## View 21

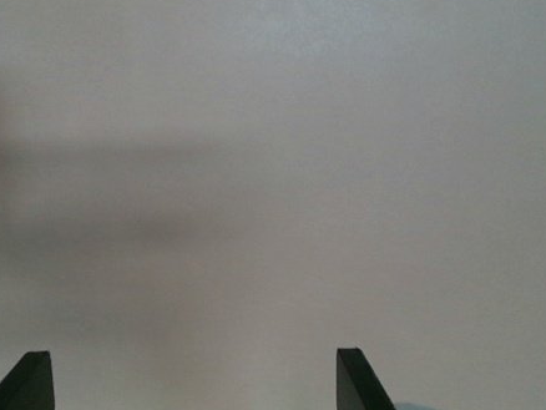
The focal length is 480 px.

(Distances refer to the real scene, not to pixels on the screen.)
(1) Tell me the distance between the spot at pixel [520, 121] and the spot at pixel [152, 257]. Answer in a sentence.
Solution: The estimated distance from the spot at pixel [152, 257] to the spot at pixel [520, 121] is 48.4 cm.
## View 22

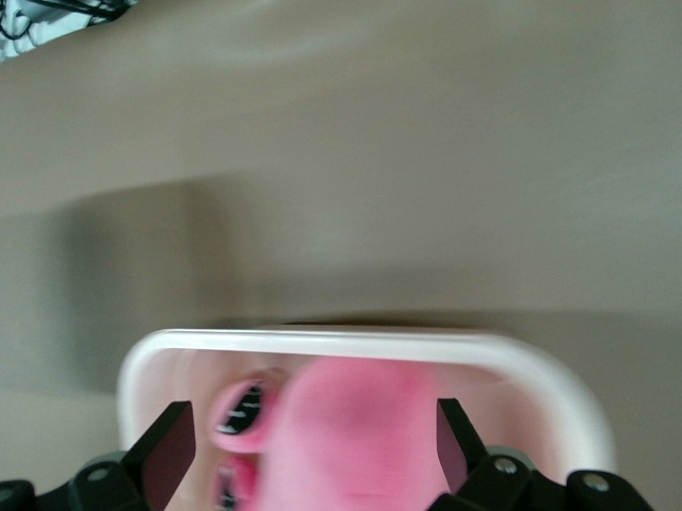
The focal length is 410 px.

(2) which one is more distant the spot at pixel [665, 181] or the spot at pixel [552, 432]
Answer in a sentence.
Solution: Of the spot at pixel [665, 181] and the spot at pixel [552, 432], the more distant from the viewpoint is the spot at pixel [665, 181].
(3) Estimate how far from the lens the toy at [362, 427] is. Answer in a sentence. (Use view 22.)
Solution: In camera coordinates, the toy at [362, 427] has a depth of 27.4 cm.
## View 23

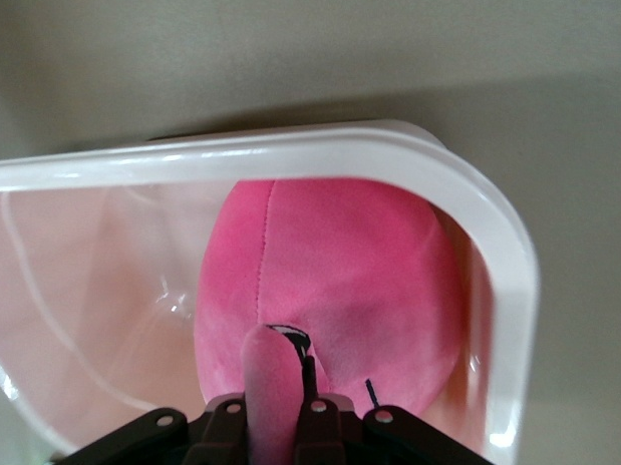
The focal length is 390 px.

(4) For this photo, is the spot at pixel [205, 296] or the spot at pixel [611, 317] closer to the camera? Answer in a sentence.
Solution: Of the spot at pixel [205, 296] and the spot at pixel [611, 317], the one in front from the camera's view is the spot at pixel [205, 296].
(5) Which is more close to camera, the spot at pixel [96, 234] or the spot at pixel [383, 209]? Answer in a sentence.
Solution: In the depth comparison of the spot at pixel [96, 234] and the spot at pixel [383, 209], the closer one is the spot at pixel [383, 209].
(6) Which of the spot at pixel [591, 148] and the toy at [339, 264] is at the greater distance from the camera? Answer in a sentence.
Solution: Of the spot at pixel [591, 148] and the toy at [339, 264], the one farther from the camera is the spot at pixel [591, 148].
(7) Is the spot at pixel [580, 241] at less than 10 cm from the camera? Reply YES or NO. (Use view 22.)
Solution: NO
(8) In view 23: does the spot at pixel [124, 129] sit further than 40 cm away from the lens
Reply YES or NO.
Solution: NO
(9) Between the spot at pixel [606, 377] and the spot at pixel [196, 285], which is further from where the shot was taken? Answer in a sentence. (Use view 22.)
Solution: Checking the spot at pixel [196, 285] against the spot at pixel [606, 377], the farther from the camera turns out to be the spot at pixel [196, 285].
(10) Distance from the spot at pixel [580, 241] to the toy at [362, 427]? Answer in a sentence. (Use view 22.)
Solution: The direct distance between the toy at [362, 427] and the spot at pixel [580, 241] works out to 21.4 cm.
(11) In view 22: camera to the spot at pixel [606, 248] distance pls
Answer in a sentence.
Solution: The picture puts the spot at pixel [606, 248] at a depth of 30.8 cm.
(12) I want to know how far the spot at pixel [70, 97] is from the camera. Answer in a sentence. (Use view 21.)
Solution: Measured from the camera, the spot at pixel [70, 97] is 55.5 cm away.
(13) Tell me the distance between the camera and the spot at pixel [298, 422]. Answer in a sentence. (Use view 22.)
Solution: The distance from the camera to the spot at pixel [298, 422] is 28.9 cm.
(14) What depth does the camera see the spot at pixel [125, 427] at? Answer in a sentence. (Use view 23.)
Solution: From where the picture was taken, the spot at pixel [125, 427] is about 10.8 cm away.
